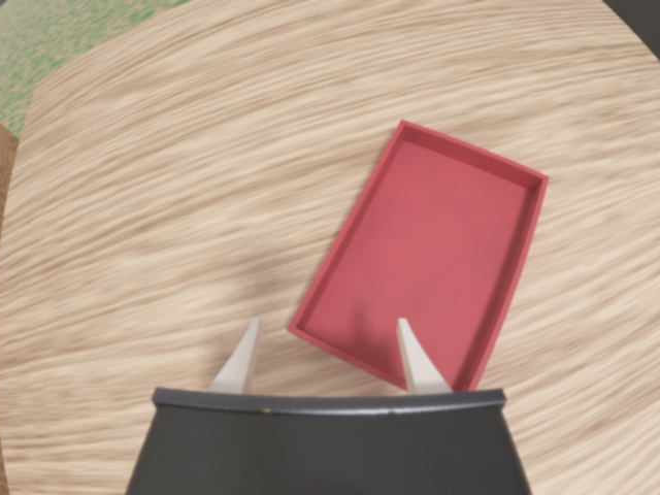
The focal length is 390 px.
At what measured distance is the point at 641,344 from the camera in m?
0.19

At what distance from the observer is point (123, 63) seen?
367 millimetres

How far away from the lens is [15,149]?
0.47 meters

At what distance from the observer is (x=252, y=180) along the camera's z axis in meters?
0.28

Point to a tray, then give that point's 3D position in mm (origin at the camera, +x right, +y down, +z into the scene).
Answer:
(425, 259), at (59, 7, 232)

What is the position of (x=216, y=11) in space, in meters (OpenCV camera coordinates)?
(-0.131, -0.270, 0.372)

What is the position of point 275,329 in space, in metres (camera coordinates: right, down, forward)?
(-0.033, 0.051, 0.233)

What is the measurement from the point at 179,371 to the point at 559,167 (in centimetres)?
30.1

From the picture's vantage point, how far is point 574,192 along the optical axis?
235mm

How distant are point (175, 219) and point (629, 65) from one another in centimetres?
44.2

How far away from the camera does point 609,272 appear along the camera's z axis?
211 mm

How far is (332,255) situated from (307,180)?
71 millimetres

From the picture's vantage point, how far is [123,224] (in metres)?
0.28

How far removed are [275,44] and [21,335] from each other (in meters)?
0.36

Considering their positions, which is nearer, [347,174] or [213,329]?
[213,329]

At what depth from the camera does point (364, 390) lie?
212 millimetres

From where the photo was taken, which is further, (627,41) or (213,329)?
(627,41)
